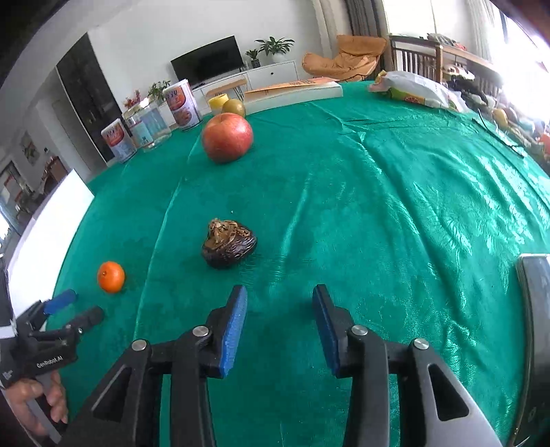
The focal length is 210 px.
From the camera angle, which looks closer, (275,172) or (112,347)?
(112,347)

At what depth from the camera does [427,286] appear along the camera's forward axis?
11.1 cm

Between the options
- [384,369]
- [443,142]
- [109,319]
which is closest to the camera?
[384,369]

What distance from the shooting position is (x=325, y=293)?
103 millimetres

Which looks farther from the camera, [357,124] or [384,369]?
[357,124]

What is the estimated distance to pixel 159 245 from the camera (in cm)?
19.2

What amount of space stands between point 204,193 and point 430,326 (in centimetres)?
24.5

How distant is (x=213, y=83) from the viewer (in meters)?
2.036

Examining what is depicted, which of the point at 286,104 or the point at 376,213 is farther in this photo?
the point at 286,104

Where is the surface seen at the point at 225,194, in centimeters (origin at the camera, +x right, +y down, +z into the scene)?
(-5.6, -4.5, 21.6)

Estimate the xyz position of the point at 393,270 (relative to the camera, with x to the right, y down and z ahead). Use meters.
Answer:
(0.076, 0.022, 0.125)

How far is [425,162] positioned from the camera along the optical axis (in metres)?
0.180

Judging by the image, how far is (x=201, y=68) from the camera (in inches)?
75.94

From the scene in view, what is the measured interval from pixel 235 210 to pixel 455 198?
212 millimetres

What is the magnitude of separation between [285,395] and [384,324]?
7.1cm

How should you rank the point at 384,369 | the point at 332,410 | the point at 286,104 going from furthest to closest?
the point at 286,104 > the point at 332,410 > the point at 384,369

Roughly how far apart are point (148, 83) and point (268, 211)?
3202mm

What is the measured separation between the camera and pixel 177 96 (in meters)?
0.355

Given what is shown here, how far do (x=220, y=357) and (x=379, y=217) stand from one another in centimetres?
14.6

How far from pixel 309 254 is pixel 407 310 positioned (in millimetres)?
77

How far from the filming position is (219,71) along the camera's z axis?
202.2 centimetres

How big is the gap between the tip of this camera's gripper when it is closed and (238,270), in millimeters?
41

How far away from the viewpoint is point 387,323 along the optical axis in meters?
0.106

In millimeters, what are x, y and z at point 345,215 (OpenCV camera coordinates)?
(53, -17, 162)

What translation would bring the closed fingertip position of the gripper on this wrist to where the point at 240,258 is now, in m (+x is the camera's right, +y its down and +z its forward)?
(-0.027, -0.022, 0.015)

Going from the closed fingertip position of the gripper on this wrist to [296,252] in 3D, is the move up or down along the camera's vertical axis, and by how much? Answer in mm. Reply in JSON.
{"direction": "up", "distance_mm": 25}

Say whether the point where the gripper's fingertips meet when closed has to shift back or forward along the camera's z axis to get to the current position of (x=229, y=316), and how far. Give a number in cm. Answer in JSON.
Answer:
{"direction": "back", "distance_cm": 4.2}
